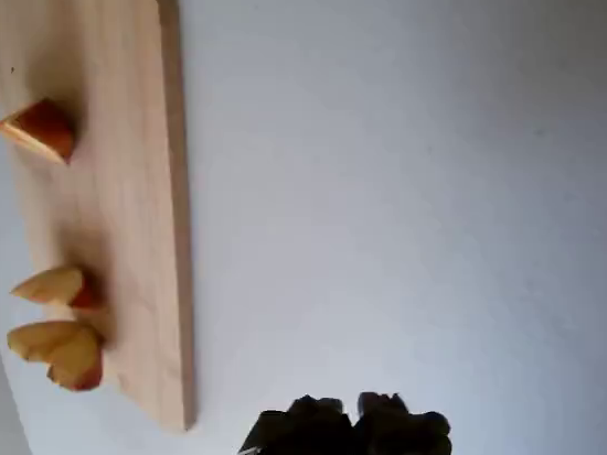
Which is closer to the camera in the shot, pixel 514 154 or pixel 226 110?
pixel 514 154

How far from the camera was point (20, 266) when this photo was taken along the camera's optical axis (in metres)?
0.30

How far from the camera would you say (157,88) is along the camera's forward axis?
0.485 feet

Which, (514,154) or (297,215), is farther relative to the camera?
(297,215)

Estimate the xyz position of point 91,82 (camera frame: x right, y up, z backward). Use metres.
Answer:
(-0.094, 0.064, -0.165)

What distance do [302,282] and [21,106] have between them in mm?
183

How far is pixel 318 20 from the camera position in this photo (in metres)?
0.12

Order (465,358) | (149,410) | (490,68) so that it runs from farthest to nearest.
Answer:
(149,410), (465,358), (490,68)

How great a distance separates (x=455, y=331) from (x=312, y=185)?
0.07 meters

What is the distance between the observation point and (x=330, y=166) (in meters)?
0.13

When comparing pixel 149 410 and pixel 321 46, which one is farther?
pixel 149 410

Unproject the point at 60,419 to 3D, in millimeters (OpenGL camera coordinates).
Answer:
(-252, -200, -365)

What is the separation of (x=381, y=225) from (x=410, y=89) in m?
0.04

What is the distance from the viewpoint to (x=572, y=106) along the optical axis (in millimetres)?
100

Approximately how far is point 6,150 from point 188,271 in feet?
0.57

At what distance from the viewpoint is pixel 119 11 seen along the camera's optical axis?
145 mm

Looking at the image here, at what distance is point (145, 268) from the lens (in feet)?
0.62

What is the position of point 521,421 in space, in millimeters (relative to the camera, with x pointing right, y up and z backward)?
(71, -64, -130)

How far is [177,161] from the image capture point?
0.16m

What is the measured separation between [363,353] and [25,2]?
0.716 ft

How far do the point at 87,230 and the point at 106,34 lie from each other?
0.10 meters

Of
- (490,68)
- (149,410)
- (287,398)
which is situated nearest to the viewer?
(490,68)

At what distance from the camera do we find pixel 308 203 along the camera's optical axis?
0.467ft
